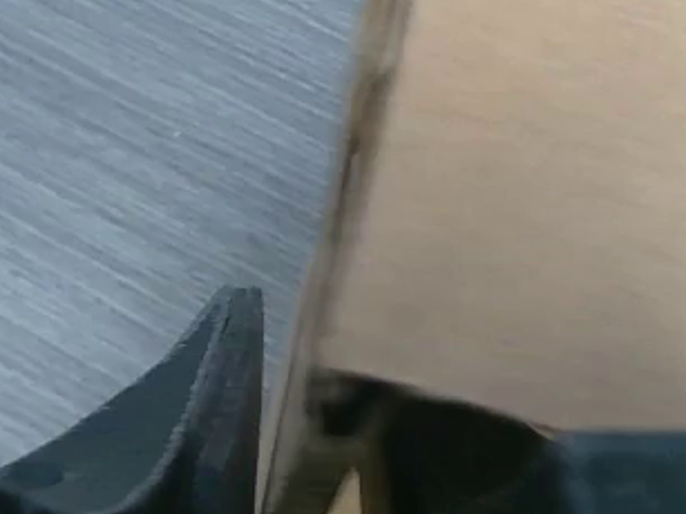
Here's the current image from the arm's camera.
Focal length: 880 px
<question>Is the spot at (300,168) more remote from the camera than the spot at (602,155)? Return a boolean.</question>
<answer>True</answer>
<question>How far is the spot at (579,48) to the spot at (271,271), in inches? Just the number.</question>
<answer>7.1</answer>
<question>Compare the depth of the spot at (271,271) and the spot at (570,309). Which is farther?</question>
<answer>spot at (271,271)</answer>
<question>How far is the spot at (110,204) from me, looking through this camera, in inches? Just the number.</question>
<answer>9.8</answer>
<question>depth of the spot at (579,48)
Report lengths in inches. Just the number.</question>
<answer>2.9</answer>
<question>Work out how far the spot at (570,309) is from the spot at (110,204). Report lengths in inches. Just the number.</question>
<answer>7.9</answer>
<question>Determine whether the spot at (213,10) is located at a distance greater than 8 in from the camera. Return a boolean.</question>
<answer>True</answer>
